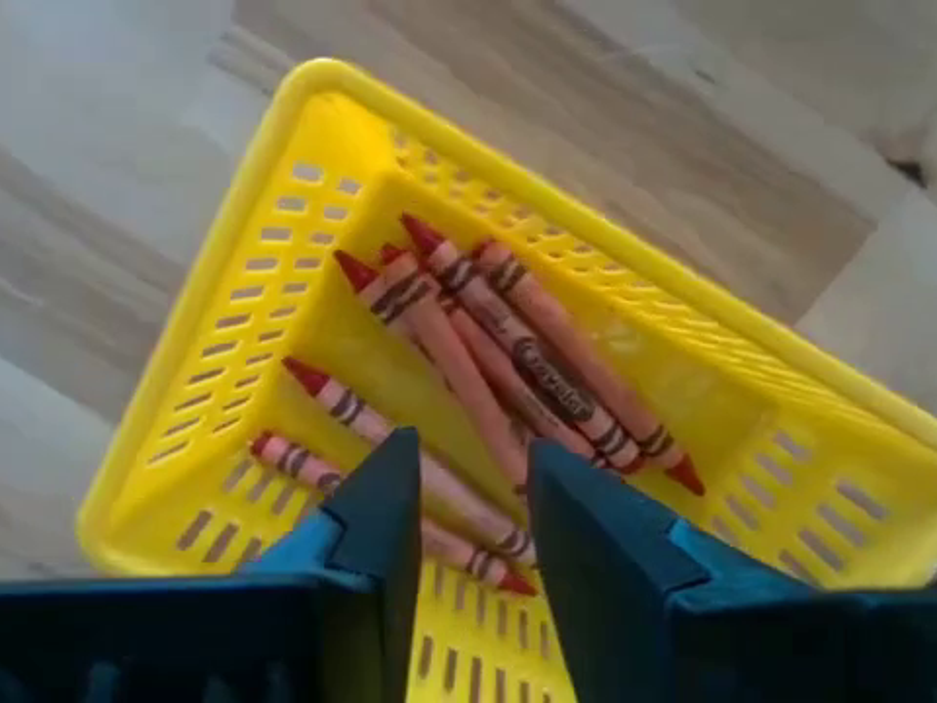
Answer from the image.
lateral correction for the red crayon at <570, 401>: 2.6 centimetres to the right
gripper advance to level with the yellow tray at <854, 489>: 2.6 centimetres
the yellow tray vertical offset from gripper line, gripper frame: 2.3 centimetres down
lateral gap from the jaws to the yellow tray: 8.4 centimetres to the right
